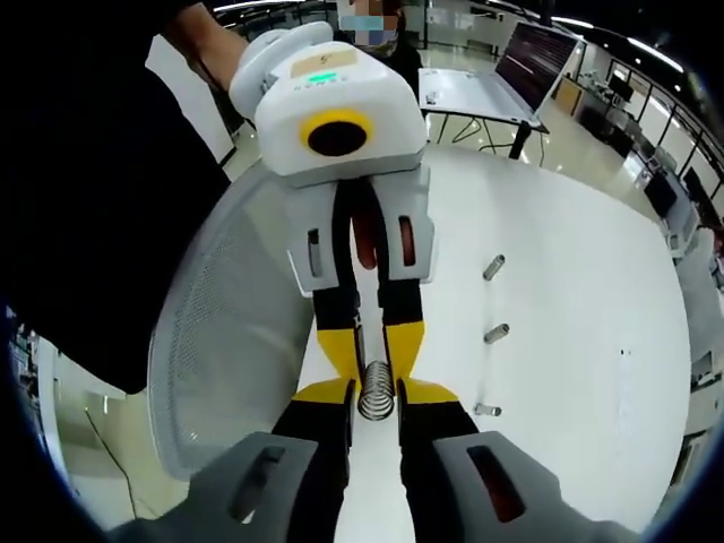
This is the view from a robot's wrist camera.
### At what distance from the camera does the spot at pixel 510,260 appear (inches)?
14.1in

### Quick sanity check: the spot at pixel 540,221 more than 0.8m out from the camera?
No

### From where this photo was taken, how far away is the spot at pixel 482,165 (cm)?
47.9cm

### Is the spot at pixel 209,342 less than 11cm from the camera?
No

